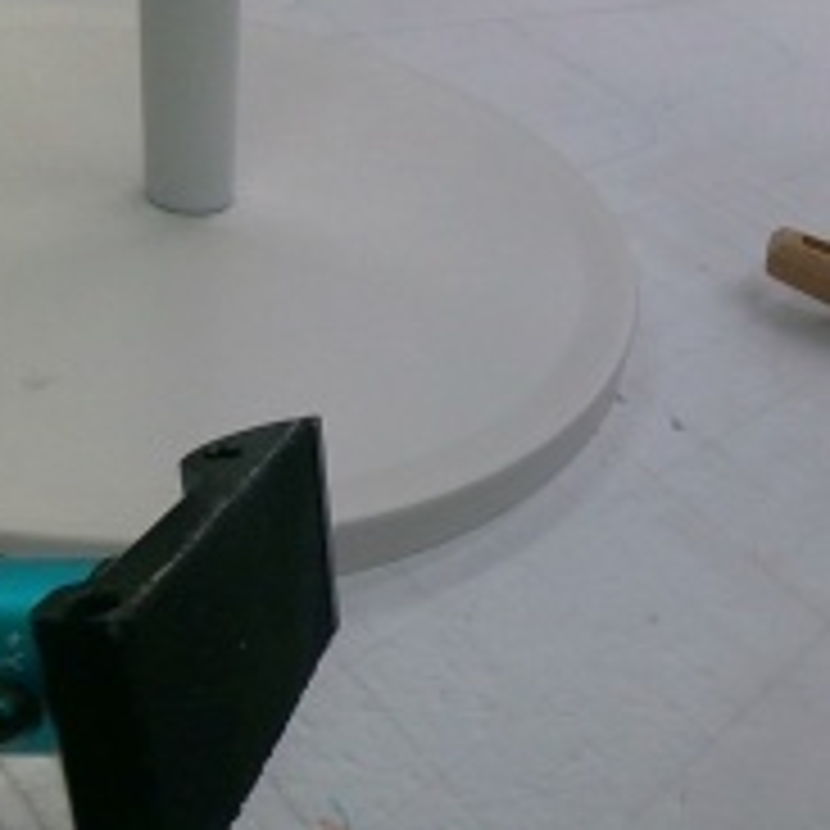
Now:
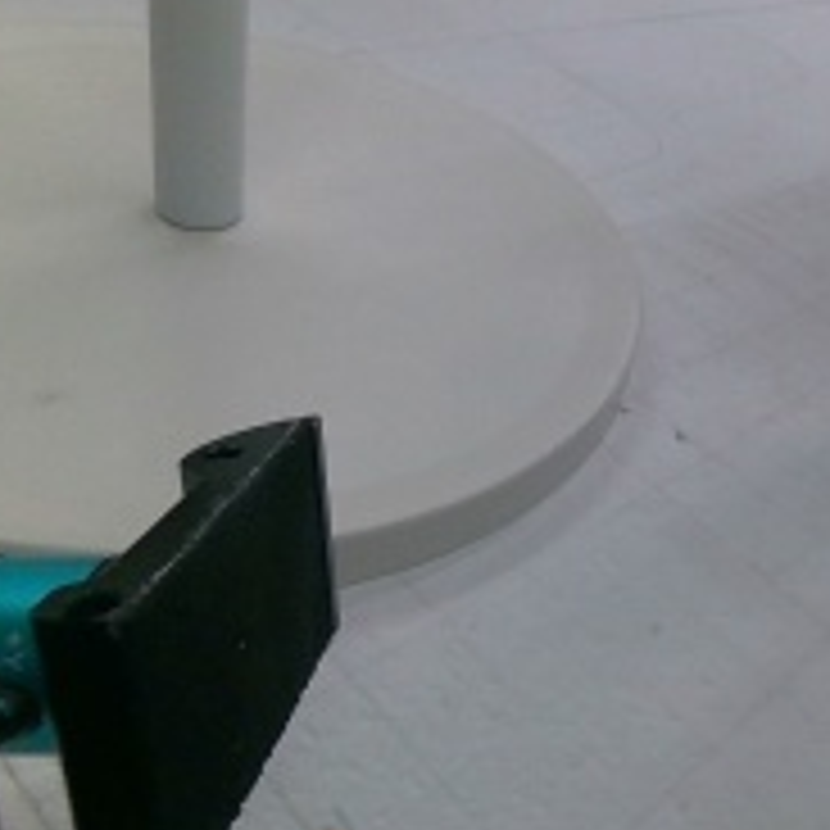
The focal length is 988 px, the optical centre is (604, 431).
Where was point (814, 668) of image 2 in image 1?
[812, 659]
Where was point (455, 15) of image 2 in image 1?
[447, 0]
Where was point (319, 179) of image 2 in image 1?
[312, 163]
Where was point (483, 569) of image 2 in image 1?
[479, 559]
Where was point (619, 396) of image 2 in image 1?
[615, 385]
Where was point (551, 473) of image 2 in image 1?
[547, 463]
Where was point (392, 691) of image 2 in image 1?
[388, 682]
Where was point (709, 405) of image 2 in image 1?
[706, 395]
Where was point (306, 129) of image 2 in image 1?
[297, 113]
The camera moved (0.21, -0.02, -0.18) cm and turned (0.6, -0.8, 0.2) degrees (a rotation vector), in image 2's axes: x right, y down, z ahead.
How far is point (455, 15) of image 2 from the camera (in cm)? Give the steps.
In image 1: (447, 0)
Lens distortion: small
With the camera's turn undone = (447, 0) rotated by (-0.6, 0.8, -0.2) degrees = (460, 14)
Shift in x = 460 − 455 = 5 px, too small to triangulate
Estimated depth ≈ 40.2 cm
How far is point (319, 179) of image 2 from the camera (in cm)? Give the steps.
In image 1: (312, 163)
Lens distortion: small
With the camera's turn undone = (312, 163) rotated by (-0.6, 0.8, -0.2) degrees = (327, 176)
Shift in x = 327 − 319 = 8 px, too small to triangulate
Estimated depth ≈ 25.5 cm
